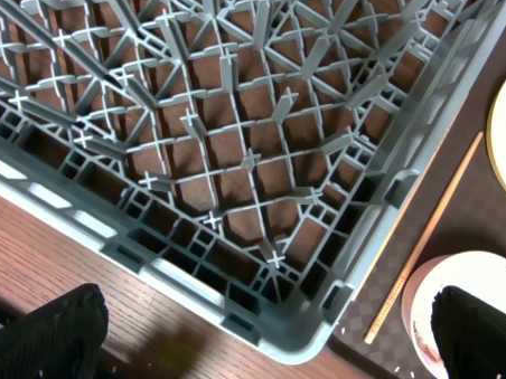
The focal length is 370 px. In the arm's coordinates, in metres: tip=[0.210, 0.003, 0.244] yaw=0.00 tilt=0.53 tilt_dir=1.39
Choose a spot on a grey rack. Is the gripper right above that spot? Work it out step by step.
Grey rack: pixel (241, 144)
Going straight down, the gripper lands at: (237, 231)
Offset right in the picture: about 0.003 m
Offset up in the picture: about 0.083 m
Picture right, in the arm's axes = (cos(yaw), sin(yaw)) = (cos(0.00), sin(0.00)) = (1.000, 0.000)
Picture up, in the arm's axes = (-sin(yaw), cos(yaw)) = (0.000, 1.000)
Move = offset right * picture right + offset up * picture up = 0.003 * (1.000, 0.000) + 0.083 * (0.000, 1.000) = (0.003, 0.083) m
New position = tip + move = (0.210, 0.003) + (0.003, 0.083) = (0.213, 0.086) m
Length of the move = sqrt(0.003^2 + 0.083^2) = 0.083 m
Lined up (within 0.02 m)? 0.083 >= 0.02, so no
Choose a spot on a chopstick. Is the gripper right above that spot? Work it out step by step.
Chopstick: pixel (425, 239)
Going straight down, the gripper lands at: (237, 231)
Offset right in the picture: about 0.183 m
Offset up in the picture: about -0.007 m
Picture right, in the arm's axes = (cos(yaw), sin(yaw)) = (cos(0.00), sin(0.00)) = (1.000, 0.000)
Picture up, in the arm's axes = (-sin(yaw), cos(yaw)) = (0.000, 1.000)
Move = offset right * picture right + offset up * picture up = 0.183 * (1.000, 0.000) + (-0.007) * (0.000, 1.000) = (0.183, -0.007) m
New position = tip + move = (0.210, 0.003) + (0.183, -0.007) = (0.393, -0.004) m
Length of the move = sqrt(0.183^2 + (-0.007)^2) = 0.183 m
Lined up (within 0.02 m)? 0.183 >= 0.02, so no
